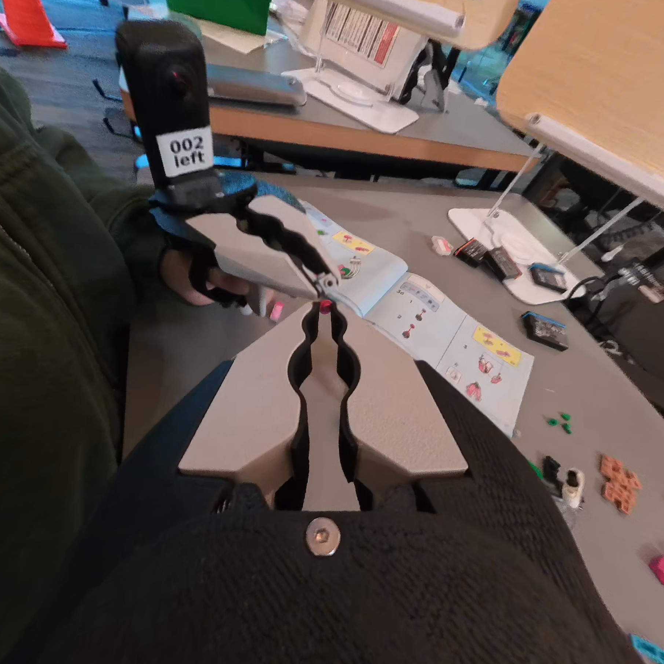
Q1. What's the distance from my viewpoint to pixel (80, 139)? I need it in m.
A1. about 1.500m

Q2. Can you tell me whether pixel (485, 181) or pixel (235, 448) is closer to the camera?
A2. pixel (235, 448)

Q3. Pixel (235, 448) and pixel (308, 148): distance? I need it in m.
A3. about 0.514m

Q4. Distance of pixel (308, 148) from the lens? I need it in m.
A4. about 0.470m

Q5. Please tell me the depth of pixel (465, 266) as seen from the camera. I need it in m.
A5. about 0.459m

